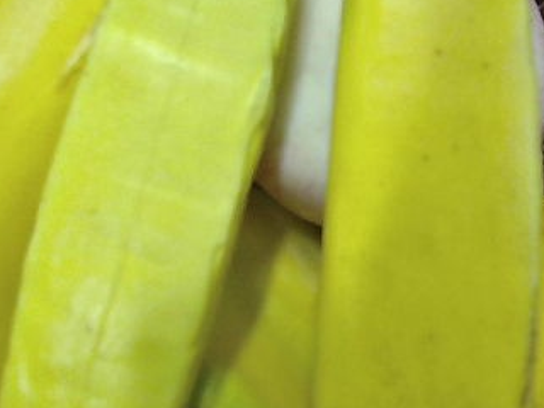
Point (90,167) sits 13.8cm from the camera.
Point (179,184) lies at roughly 13.8cm from the camera.
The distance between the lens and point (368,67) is 12.6cm.
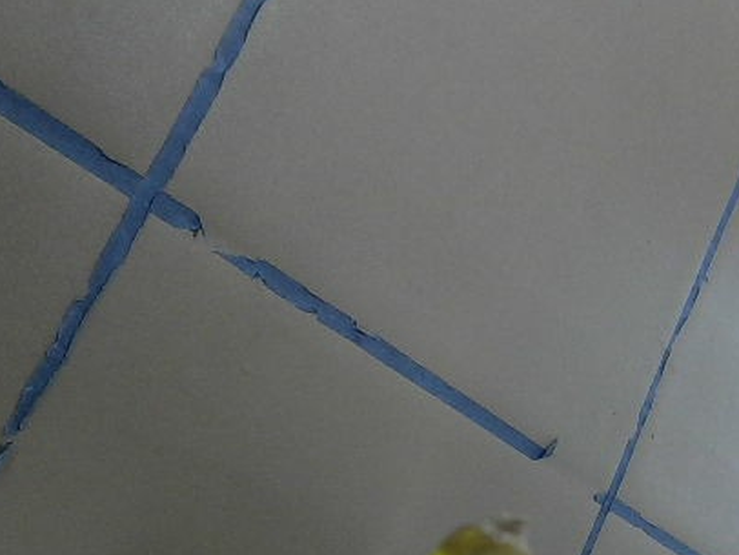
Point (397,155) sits 41.6cm from the camera.
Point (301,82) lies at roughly 37.5cm from the camera.
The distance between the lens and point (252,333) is 37.5cm.
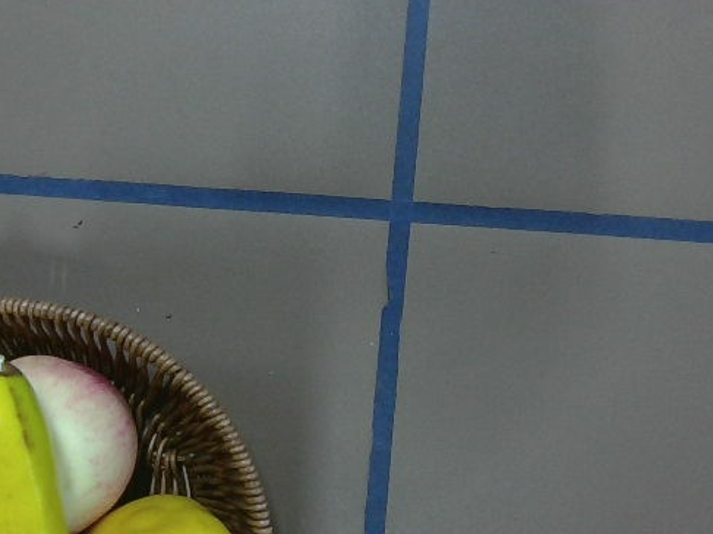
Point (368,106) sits 32.6cm from the camera.
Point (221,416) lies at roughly 28.4cm from the camera.
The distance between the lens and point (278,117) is 32.7cm.
